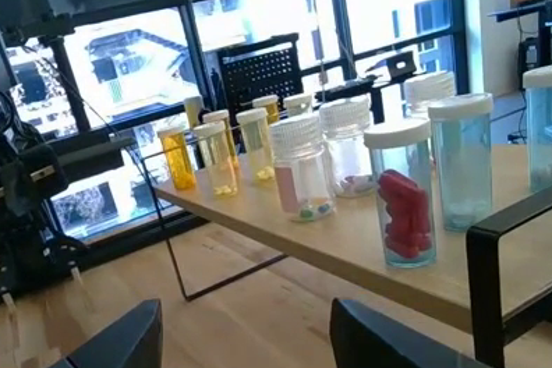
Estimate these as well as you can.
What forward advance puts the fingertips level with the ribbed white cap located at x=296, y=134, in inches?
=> 7
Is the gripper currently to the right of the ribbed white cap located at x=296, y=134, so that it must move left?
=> No
